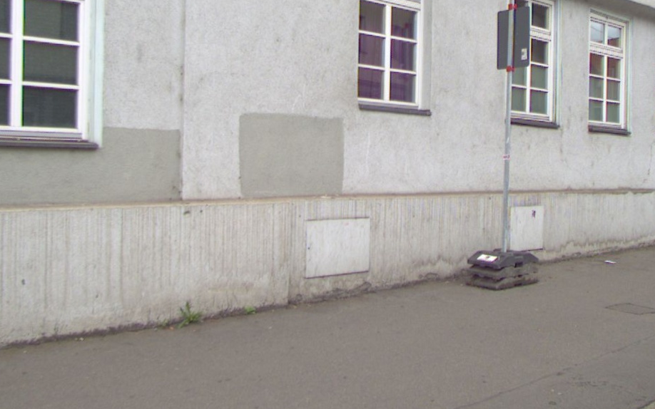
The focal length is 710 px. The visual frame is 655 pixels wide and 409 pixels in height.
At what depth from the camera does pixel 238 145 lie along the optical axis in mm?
6194

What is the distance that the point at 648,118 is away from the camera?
11.1m

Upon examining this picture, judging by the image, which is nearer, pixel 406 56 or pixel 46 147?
pixel 46 147

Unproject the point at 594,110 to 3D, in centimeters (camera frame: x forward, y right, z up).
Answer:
(1026, 387, 132)

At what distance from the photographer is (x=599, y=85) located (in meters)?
10.3

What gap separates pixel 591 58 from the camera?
32.8 feet

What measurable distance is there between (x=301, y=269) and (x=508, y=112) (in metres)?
3.78

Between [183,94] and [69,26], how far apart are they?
1031mm

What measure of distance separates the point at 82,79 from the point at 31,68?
0.40 metres

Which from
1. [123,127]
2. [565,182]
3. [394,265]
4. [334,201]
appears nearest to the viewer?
[123,127]

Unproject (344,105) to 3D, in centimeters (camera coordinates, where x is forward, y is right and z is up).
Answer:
(700, 17, 95)

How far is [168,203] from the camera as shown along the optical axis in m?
5.65

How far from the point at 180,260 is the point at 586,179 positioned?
6.46m

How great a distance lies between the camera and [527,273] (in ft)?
25.6

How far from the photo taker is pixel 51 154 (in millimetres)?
5182

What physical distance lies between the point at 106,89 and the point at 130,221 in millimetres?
1000

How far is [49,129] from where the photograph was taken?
524 centimetres

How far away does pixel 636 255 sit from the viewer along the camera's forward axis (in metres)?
10.0

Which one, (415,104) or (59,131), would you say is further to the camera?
(415,104)

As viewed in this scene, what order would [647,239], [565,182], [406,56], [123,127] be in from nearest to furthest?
1. [123,127]
2. [406,56]
3. [565,182]
4. [647,239]

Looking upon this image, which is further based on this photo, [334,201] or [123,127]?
[334,201]

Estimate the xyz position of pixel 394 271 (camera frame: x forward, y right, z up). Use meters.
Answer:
(7.37, 0.69, -0.66)

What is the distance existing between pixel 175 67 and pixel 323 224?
1.99 m
